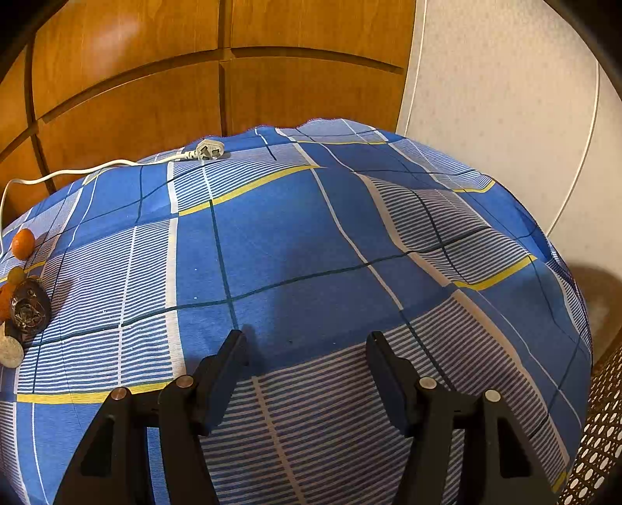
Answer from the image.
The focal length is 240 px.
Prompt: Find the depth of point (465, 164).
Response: Roughly 359 millimetres.

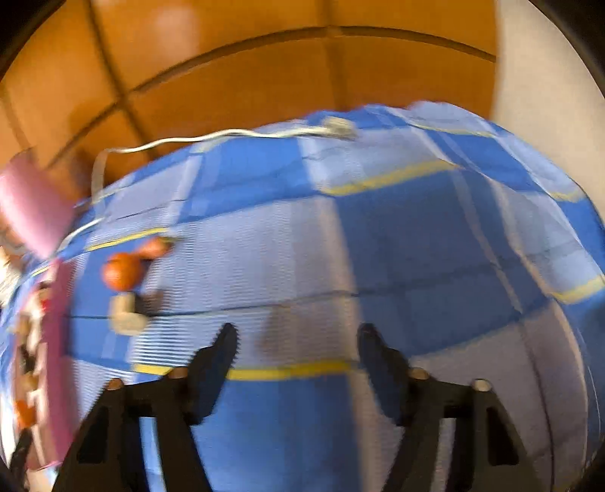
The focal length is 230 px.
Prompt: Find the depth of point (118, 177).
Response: Roughly 392 millimetres.

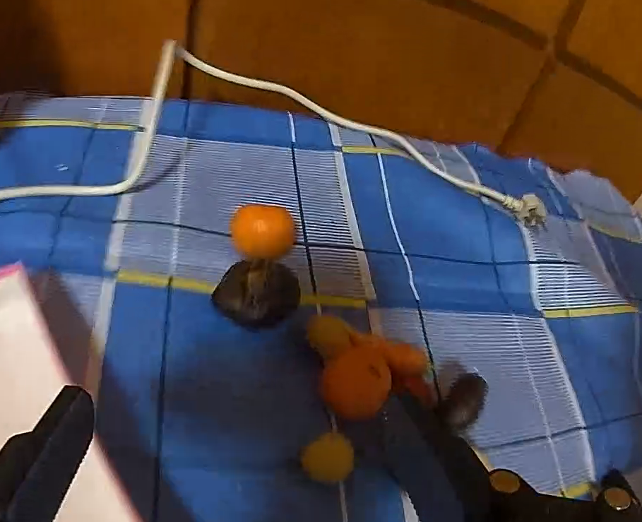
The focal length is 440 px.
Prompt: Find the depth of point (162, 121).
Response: Roughly 349 millimetres.

